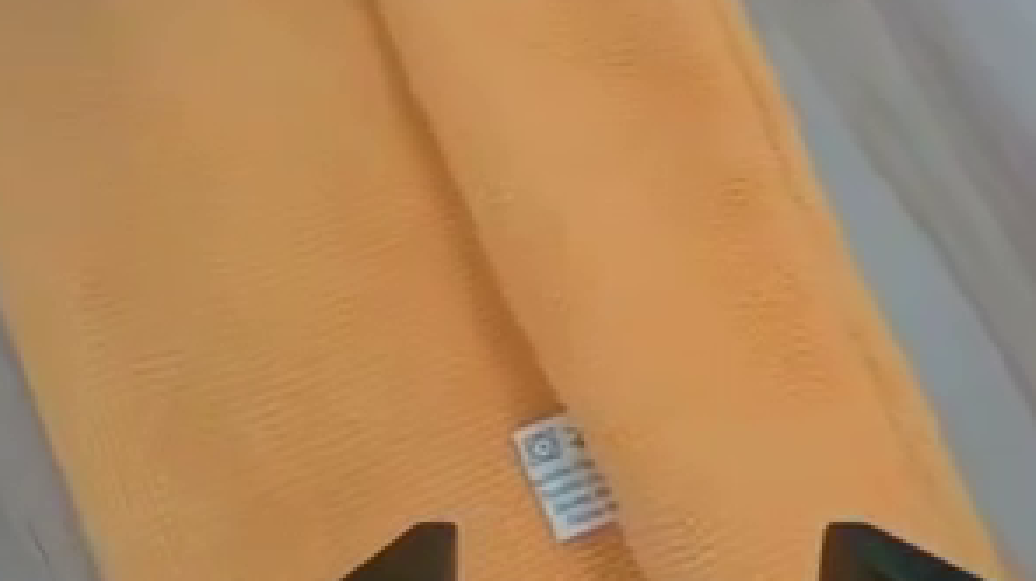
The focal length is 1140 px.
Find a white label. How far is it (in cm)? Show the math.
Location: (561, 474)
Endpoints: (538, 421), (591, 532)
Apparent size = √((591 − 538)² + (532 − 421)²) = 123 px
Actual size ≈ 2.1 cm
Depth = focal length × actual size ÷ apparent size = 1140 × 2.1 ÷ 123 = 19.5 cm
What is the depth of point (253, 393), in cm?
19.1
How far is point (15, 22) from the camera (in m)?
0.20
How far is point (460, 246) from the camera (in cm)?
20.3
